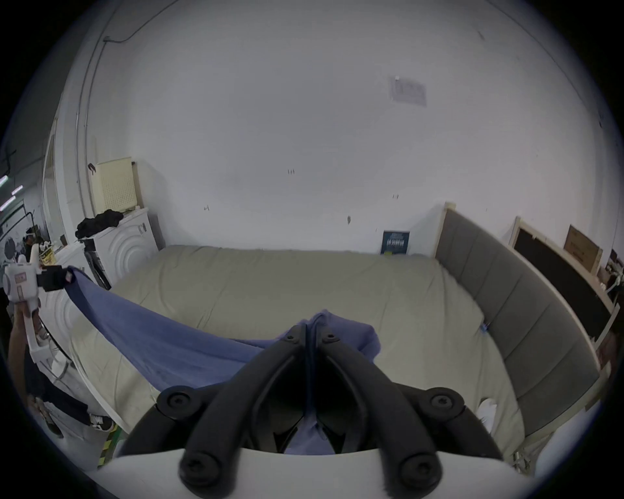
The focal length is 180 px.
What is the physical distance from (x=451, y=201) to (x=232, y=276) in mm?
1341

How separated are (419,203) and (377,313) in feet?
2.400

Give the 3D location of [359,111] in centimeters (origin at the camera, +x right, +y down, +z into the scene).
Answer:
(25.2, -73.6, 78.5)

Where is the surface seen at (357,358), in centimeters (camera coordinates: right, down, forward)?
(2.0, 4.9, 7.2)

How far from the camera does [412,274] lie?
0.833 meters

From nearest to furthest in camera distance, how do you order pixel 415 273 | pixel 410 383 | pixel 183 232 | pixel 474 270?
pixel 410 383
pixel 474 270
pixel 415 273
pixel 183 232

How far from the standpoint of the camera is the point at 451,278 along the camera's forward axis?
732 millimetres

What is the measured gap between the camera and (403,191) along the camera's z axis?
95.2 cm

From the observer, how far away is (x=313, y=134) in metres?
0.876

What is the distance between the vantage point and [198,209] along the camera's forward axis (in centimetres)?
116.3

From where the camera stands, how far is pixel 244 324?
0.605 meters

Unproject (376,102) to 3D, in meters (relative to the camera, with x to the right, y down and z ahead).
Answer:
(0.343, -0.792, 0.745)

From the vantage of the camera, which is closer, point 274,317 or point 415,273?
point 274,317

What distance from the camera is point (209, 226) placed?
1.213 metres

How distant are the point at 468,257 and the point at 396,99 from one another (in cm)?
89.4

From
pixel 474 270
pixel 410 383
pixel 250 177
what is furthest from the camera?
pixel 250 177

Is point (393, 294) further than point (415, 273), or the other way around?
point (415, 273)

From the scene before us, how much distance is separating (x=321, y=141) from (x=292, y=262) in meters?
0.682

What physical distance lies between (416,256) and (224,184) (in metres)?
1.283

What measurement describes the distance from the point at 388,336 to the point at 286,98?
121.5 centimetres

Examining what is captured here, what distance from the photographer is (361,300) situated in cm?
70.5

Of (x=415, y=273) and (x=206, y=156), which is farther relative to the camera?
(x=206, y=156)

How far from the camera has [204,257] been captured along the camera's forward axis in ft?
3.443
